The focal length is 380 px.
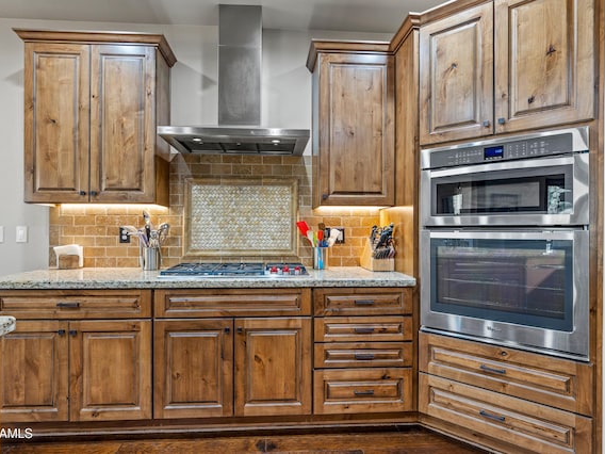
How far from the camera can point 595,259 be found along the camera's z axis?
6.02ft

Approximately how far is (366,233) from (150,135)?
171 centimetres

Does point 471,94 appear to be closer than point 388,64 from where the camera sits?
Yes

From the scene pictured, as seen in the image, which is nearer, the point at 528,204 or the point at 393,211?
the point at 528,204

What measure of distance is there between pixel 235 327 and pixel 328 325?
544 millimetres

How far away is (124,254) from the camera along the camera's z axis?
283 centimetres

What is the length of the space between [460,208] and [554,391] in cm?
101

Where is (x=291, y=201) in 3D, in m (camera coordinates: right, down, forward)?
(-0.09, -0.19, 2.97)

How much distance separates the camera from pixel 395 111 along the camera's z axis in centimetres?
263

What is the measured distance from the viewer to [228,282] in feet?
7.23

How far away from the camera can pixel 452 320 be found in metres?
2.21

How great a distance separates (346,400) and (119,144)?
215 cm

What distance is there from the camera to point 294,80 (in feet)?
9.75

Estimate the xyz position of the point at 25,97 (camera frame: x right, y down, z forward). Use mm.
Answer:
(-1780, -830, 2403)

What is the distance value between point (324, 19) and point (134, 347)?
2.59 metres

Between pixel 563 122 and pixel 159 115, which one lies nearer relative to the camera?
pixel 563 122

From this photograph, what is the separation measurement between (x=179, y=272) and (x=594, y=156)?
2257 millimetres

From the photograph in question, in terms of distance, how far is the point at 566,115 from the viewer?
1888mm

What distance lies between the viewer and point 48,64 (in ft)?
7.97

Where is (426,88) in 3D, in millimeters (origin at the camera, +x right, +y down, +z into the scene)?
(733, -817, 2308)

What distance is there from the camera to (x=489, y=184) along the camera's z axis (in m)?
2.11
